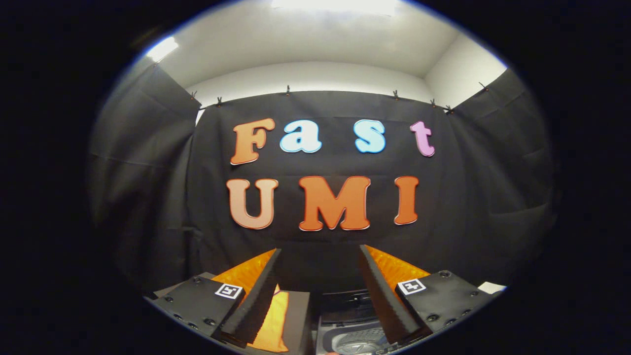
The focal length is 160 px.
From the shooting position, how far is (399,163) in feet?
2.73

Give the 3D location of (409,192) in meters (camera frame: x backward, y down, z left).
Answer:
(-0.808, 0.082, -0.516)

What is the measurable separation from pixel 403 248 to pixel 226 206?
3.510 ft

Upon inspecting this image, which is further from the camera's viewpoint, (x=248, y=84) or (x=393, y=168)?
(x=248, y=84)

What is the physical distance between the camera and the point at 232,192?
0.79 m

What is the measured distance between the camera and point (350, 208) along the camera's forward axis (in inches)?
31.06

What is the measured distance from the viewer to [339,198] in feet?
2.61

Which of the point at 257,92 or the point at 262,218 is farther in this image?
the point at 257,92

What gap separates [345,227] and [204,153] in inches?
38.22

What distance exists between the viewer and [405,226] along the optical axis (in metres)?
0.78

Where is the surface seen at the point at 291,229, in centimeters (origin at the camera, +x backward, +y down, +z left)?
(-77.0, 29.0, 14.6)

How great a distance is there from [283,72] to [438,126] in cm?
150.8

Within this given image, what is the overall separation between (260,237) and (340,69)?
1.84 metres

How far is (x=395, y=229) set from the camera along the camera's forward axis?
0.78 meters

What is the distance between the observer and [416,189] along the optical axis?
2.665 ft

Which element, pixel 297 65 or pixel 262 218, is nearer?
pixel 262 218

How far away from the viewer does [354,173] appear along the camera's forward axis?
0.82 meters
